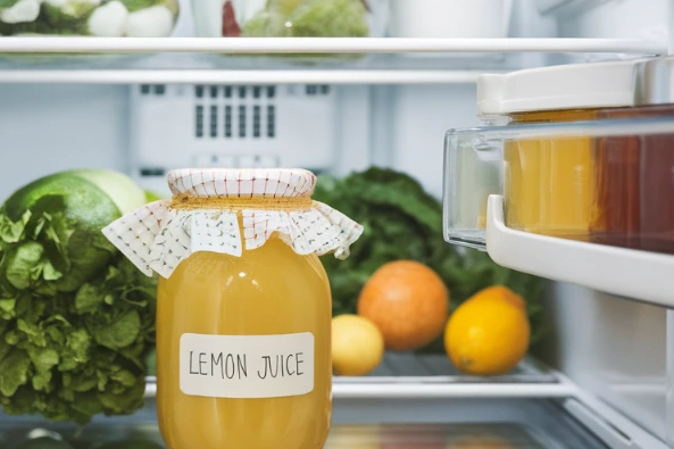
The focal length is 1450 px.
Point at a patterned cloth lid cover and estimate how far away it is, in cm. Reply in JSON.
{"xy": [221, 225], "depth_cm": 85.4}
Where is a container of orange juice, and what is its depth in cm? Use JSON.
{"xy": [240, 313], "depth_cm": 86.9}
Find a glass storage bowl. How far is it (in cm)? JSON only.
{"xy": [57, 9], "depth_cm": 98.0}
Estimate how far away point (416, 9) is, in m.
1.062
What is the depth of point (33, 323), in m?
0.923
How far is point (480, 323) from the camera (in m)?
1.023
